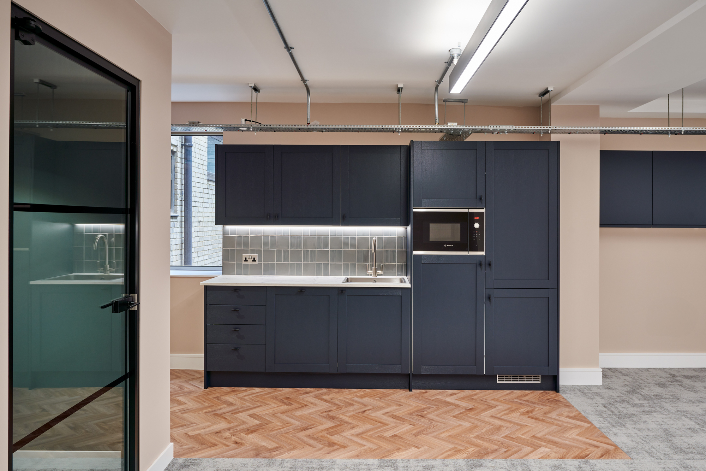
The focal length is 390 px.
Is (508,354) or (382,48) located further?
(508,354)

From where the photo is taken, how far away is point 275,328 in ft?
12.4

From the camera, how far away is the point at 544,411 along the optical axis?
3.33 m

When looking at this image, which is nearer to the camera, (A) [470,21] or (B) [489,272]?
(A) [470,21]

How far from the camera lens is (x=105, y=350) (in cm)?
204

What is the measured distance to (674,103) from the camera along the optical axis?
415cm

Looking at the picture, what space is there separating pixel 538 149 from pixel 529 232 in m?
0.80

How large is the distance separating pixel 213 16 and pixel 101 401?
235 cm

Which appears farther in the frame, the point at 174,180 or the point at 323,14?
the point at 174,180

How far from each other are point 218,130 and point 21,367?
278 centimetres

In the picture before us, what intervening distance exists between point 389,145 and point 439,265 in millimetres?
1335

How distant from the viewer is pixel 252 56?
3.12m

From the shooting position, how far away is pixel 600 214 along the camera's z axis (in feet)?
13.9

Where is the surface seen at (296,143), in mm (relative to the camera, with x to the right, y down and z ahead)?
(-625, -1016, 4293)

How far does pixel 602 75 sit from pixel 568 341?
2.54m

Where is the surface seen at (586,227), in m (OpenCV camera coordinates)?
(2.39, -0.08, 3.98)

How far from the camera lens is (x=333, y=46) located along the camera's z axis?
2922 mm

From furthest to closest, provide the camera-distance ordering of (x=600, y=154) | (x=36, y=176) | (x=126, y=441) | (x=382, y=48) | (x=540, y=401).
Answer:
(x=600, y=154) > (x=540, y=401) > (x=382, y=48) > (x=126, y=441) > (x=36, y=176)

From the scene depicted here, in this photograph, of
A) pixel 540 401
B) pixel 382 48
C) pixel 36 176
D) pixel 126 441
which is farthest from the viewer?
pixel 540 401

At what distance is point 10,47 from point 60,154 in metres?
0.46

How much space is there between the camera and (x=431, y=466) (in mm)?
2525

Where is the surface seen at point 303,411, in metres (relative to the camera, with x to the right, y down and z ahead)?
(-0.42, 1.50, 3.32)

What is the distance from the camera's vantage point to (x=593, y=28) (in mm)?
2572
